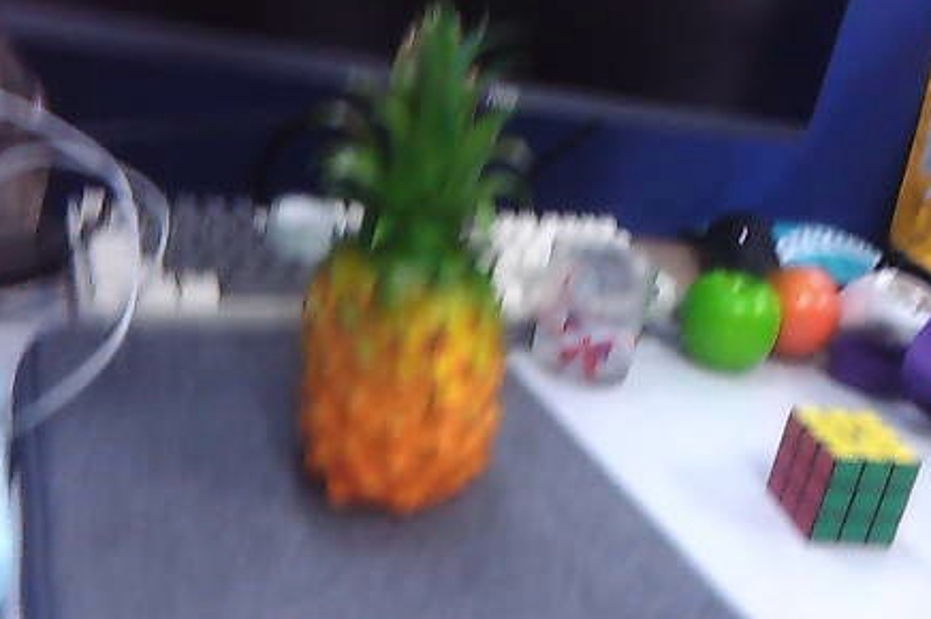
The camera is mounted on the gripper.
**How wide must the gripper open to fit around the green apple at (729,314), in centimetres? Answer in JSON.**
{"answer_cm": 7.6}

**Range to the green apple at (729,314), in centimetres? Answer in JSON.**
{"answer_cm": 74.4}

